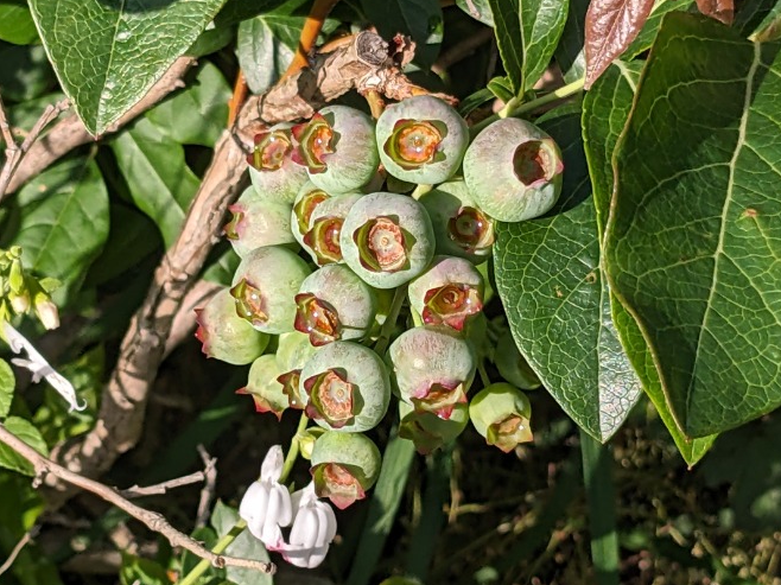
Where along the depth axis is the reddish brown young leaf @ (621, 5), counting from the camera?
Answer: The camera's distance to the reddish brown young leaf @ (621, 5) comes out to 16.5cm.
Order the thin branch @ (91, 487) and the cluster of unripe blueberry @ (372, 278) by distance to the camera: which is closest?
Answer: Of the thin branch @ (91, 487) and the cluster of unripe blueberry @ (372, 278), nearest the camera position is the cluster of unripe blueberry.
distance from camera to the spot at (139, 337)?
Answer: The photo places the spot at (139, 337) at a depth of 26.3cm.
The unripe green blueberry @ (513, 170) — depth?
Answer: The unripe green blueberry @ (513, 170) sits 17.2cm from the camera.
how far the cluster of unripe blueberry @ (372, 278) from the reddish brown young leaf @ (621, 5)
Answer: Straight-line distance, the cluster of unripe blueberry @ (372, 278) to the reddish brown young leaf @ (621, 5): 4.2cm.
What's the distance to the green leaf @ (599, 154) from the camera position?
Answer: The green leaf @ (599, 154) appears at a camera distance of 17.1cm.
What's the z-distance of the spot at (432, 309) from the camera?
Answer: The distance from the camera to the spot at (432, 309) is 17.7cm.
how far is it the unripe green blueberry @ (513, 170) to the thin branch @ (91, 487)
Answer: In the real scene, the unripe green blueberry @ (513, 170) and the thin branch @ (91, 487) are separated by 9.0cm, point to point.
